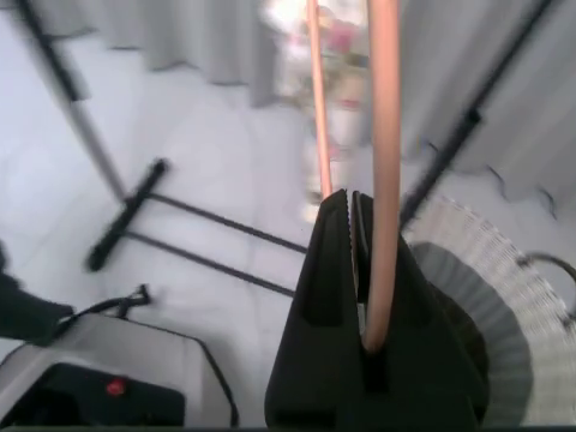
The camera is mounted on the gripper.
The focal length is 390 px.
When the surface at (238, 354) and the surface at (190, 119) are compared by distance to the camera, the closer is the surface at (238, 354).
The depth of the surface at (546, 67) exceeds that of the surface at (555, 311) by 30.9cm.
Of the surface at (471, 17) and the surface at (211, 161), the lower depth value goes to the surface at (471, 17).
The range from the camera to the surface at (246, 65) is 138.2cm.
